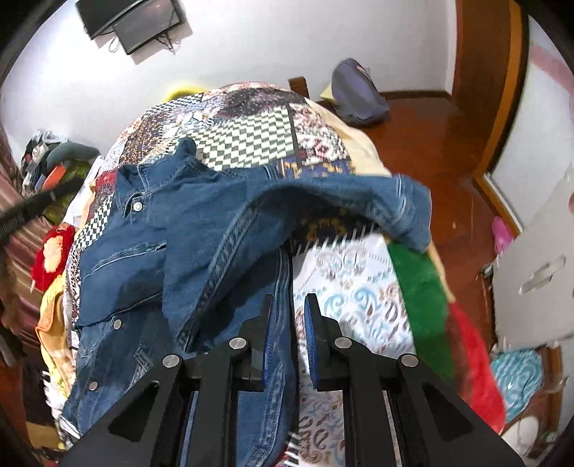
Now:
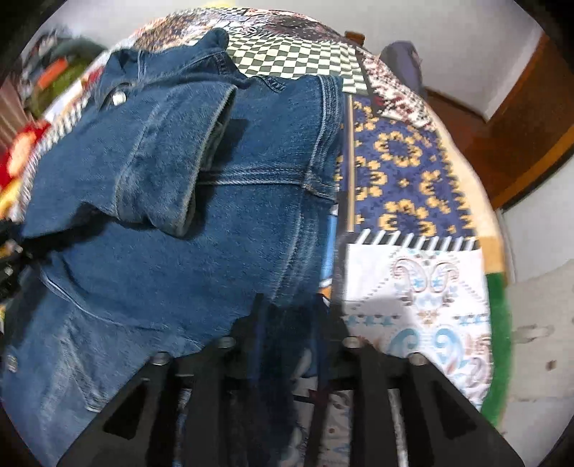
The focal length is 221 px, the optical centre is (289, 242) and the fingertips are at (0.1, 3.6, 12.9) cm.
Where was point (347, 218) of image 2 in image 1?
[289, 244]
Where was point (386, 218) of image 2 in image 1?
[310, 234]
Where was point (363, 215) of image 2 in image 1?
[296, 238]
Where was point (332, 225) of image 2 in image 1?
[280, 252]
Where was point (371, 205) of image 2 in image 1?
[300, 230]
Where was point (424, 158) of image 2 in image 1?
[336, 183]
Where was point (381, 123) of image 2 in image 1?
[303, 172]
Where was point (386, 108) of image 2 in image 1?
[307, 157]
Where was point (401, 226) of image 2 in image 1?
[320, 235]
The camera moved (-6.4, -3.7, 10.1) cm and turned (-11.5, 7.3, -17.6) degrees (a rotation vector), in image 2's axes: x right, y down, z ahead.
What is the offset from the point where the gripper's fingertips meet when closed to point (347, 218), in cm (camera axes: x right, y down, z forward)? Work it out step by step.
Same point in image 1: (289, 244)
Lens distortion: small
With the camera's turn undone = (289, 244) rotated by (11.5, -7.3, 17.6) degrees = (267, 195)
Shift in x = 267 - 347 = -80 px
Pixels from centre = 267 - 289 = -22 px
Depth = (focal length * move right - pixels from centre * move ahead) / shift = (221 * (-6.4) - (-22) * 10.1) / (-80) = (-1414.4 - (-222.2)) / (-80) = -1192.2 / (-80) = 14.9 cm
Right of the camera = (x - centre x) * depth / focal length = (347 - 289) * 14.9 / 221 = 3.9 cm
Down from the camera = (y - centre y) * depth / focal length = (218 - 242) * 14.9 / 221 = -1.6 cm
Offset = (right, down, depth) - fingertips = (3.9, -1.6, 14.9) - (0.1, 3.6, 12.9) = (3.8, -5.2, 2.0) cm
Between the fingers? no
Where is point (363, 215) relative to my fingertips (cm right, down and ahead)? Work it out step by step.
Same point in image 1: (296, 238)
Lens distortion: small
With the camera's turn undone = (296, 238) rotated by (11.5, -7.3, 17.6) degrees = (276, 191)
Shift in x = 276 - 363 = -87 px
Pixels from centre = 276 - 289 = -13 px
Depth = (focal length * move right - pixels from centre * move ahead) / shift = (221 * (-6.4) - (-13) * 10.1) / (-87) = (-1414.4 - (-131.3)) / (-87) = -1283.1 / (-87) = 14.7 cm
Right of the camera ~ 5.1 cm
Down from the camera ~ -1.9 cm
Offset = (right, down, depth) - fingertips = (5.1, -1.9, 14.7) - (0.1, 3.6, 12.9) = (5.0, -5.5, 1.8) cm
Between the fingers? no
